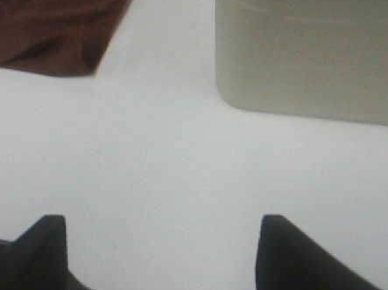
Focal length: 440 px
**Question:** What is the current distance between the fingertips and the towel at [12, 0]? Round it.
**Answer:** Something like 0.43 m.

